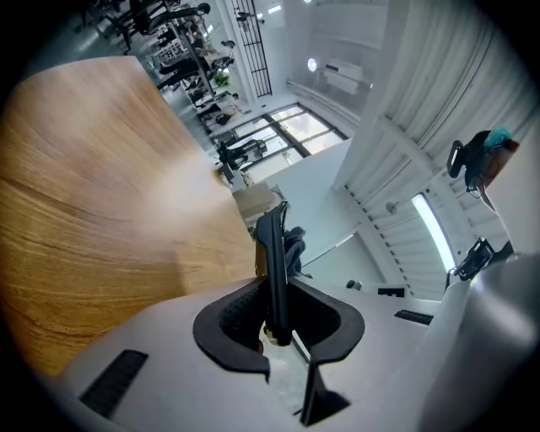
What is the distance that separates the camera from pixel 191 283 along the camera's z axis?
19.2 centimetres

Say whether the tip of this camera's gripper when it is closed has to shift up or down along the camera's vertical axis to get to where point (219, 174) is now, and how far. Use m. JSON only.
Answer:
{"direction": "up", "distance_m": 0.348}

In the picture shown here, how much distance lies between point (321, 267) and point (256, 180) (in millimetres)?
2879

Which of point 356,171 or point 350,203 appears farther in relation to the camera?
point 350,203

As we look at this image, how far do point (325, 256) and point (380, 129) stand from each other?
8.436 feet

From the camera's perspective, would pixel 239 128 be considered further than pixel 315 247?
Yes

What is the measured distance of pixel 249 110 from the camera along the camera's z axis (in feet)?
14.831

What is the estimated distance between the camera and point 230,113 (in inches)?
156.42

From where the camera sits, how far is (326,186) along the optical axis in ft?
10.018

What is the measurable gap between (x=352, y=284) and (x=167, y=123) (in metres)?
0.765

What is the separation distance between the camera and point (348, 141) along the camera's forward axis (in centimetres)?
339.0

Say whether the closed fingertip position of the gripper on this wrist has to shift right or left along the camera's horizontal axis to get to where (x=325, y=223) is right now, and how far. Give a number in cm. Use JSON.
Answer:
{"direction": "right", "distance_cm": 118.4}

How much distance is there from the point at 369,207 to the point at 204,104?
6.226 meters

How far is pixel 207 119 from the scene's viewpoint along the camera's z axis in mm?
3828

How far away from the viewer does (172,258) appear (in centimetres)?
18.3

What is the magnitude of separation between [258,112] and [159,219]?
20.158 feet

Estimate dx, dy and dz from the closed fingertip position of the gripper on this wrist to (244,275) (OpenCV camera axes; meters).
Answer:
(-0.112, 0.167, 0.321)

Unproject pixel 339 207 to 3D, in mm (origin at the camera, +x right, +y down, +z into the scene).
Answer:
(1590, -176, 2871)

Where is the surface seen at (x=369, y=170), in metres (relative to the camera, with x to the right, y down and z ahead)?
(1.748, -0.806, 1.928)

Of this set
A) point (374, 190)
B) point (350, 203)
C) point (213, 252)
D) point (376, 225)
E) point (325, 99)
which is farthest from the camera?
point (325, 99)

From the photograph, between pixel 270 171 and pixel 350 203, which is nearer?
pixel 350 203

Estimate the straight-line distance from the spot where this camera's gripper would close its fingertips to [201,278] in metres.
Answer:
0.208

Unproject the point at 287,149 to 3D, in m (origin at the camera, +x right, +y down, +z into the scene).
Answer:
(0.460, -2.126, 3.925)

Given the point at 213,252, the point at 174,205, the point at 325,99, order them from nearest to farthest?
the point at 174,205, the point at 213,252, the point at 325,99

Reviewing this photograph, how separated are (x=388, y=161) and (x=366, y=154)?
0.393 meters

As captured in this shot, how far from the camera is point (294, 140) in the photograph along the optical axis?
12.935 ft

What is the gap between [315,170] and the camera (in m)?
3.203
